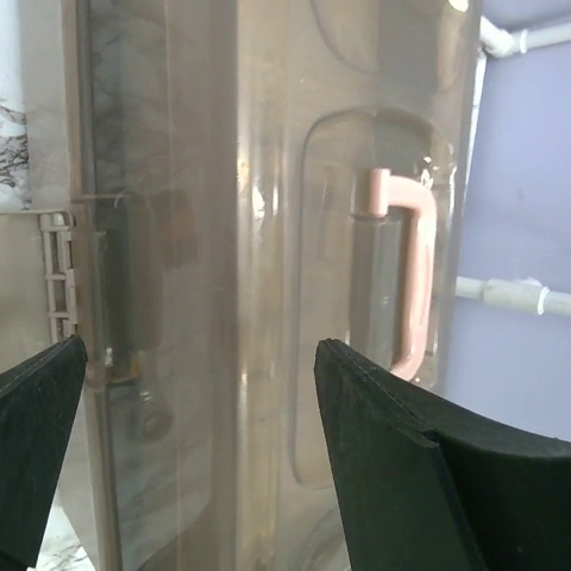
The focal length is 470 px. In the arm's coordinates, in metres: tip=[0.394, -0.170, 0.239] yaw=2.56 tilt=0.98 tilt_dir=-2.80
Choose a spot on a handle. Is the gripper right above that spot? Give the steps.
Handle: pixel (389, 190)
Spot straight below the gripper: (52, 300)
Error right in the image ~ 0.118 m
Error up in the image ~ 0.055 m
Image right, in the arm's axes = (cos(yaw), sin(yaw)) = (cos(2.56), sin(2.56)) = (-0.836, 0.549)
Image up, in the arm's axes = (-sin(yaw), cos(yaw)) = (-0.549, -0.836)
Move = error right * image right + error up * image up = 0.118 * (-0.836, 0.549) + 0.055 * (-0.549, -0.836) = (-0.129, 0.019) m
New position = tip + move = (0.394, -0.170) + (-0.129, 0.019) = (0.265, -0.151) m
Length of the move = sqrt((-0.129)**2 + 0.019**2) = 0.130 m
Lined up (within 0.02 m)? 0.130 >= 0.02, so no
